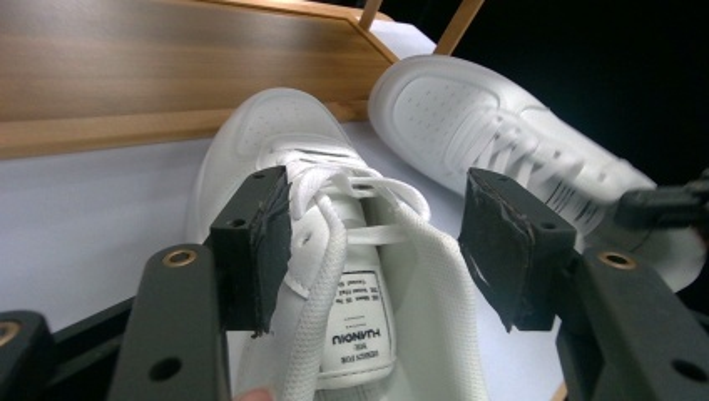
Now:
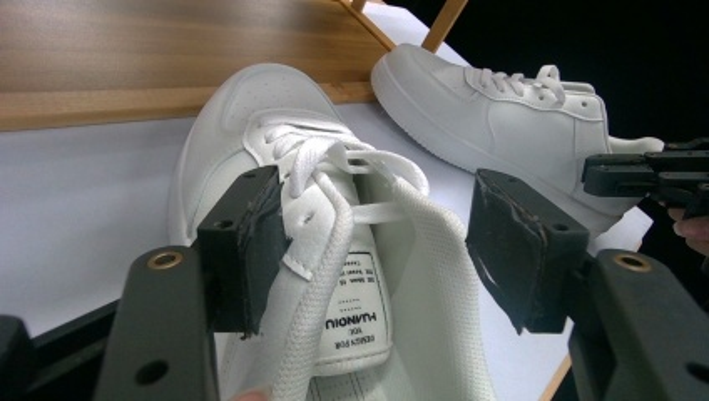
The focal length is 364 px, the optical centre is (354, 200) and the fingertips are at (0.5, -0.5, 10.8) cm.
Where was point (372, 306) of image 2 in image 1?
[376, 323]
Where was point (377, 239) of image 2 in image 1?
[382, 260]
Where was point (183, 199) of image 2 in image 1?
[200, 220]
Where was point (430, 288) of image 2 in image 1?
[431, 306]
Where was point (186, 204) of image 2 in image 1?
[203, 225]
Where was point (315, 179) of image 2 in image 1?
[316, 201]
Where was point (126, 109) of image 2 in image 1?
[145, 132]
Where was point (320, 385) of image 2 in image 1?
[328, 397]
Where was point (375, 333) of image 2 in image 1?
[379, 348]
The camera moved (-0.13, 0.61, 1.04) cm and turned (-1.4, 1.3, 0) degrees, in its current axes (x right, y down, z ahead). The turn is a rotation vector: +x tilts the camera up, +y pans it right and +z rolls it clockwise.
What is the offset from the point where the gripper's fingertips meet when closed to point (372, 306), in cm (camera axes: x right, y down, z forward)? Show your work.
In image 1: (376, 323)
Lens distortion: small
Corrected for the turn = (376, 323) rotated by (1.4, -1.3, 0) degrees = (368, 313)
Disparity in y = 313 - 306 = 7 px, too small to triangulate
Depth ≈ 14.7 cm
Right of the camera = (x - centre x) * depth / focal length = (372 - 354) * 14.7 / 364 = 0.7 cm
Down from the camera = (y - centre y) * depth / focal length = (306 - 200) * 14.7 / 364 = 4.3 cm
Offset = (right, down, depth) - fingertips = (0.7, 4.3, 14.7) - (0.5, -0.5, 10.8) = (0.2, 4.8, 3.9) cm
Between the fingers? no
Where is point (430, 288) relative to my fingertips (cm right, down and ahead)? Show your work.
In image 1: (431, 306)
Lens distortion: small
Corrected for the turn = (431, 306) rotated by (1.4, -1.3, 0) degrees = (422, 296)
Disparity in x = 422 - 430 = -8 px, too small to triangulate
Depth ≈ 13.7 cm
Right of the camera = (x - centre x) * depth / focal length = (430 - 354) * 13.7 / 364 = 2.9 cm
Down from the camera = (y - centre y) * depth / focal length = (288 - 200) * 13.7 / 364 = 3.3 cm
Offset = (right, down, depth) - fingertips = (2.9, 3.3, 13.7) - (0.5, -0.5, 10.8) = (2.4, 3.8, 2.9) cm
Between the fingers? no
